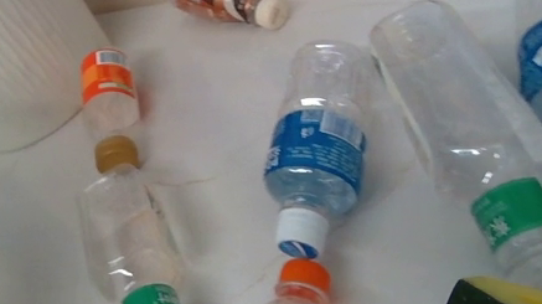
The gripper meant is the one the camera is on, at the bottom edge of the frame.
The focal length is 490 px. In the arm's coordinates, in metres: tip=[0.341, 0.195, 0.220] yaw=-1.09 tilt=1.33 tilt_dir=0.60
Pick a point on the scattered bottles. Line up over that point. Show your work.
Scattered bottles: pixel (314, 143)
Going straight down, the gripper lands: below the image
Error right in the image ≈ 0.005 m
Error up in the image ≈ 0.171 m
Image right, in the arm's axes = (cos(yaw), sin(yaw)) = (cos(-1.09), sin(-1.09)) = (0.462, -0.887)
Image up, in the arm's axes = (-sin(yaw), cos(yaw)) = (0.887, 0.462)
Move = error right × image right + error up × image up = 0.005 × (0.462, -0.887) + 0.171 × (0.887, 0.462) = (0.154, 0.075) m
Target = tip + move = (0.341, 0.195) + (0.154, 0.075) = (0.495, 0.270) m
Distance to move = √(0.154² + 0.075²) = 0.171 m
Lined up before the move (within 0.02 m)? 0.171 ≥ 0.02, so no
